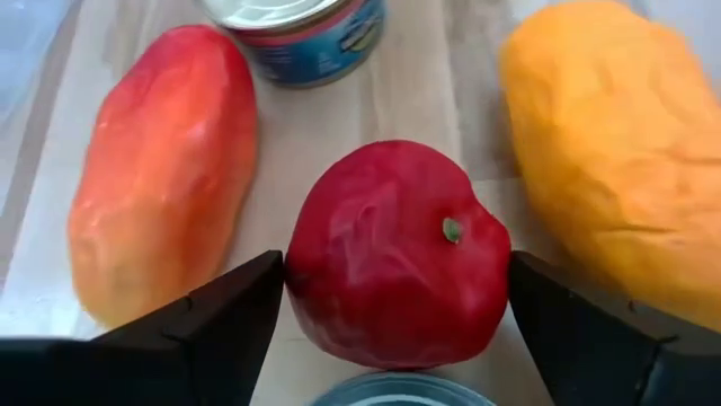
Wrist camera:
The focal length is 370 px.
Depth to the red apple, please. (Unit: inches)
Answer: 3.4 in
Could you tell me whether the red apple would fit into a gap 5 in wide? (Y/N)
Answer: Y
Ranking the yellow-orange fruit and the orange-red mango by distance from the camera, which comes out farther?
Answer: The orange-red mango
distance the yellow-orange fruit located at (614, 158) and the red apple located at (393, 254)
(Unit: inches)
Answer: 2.6 in
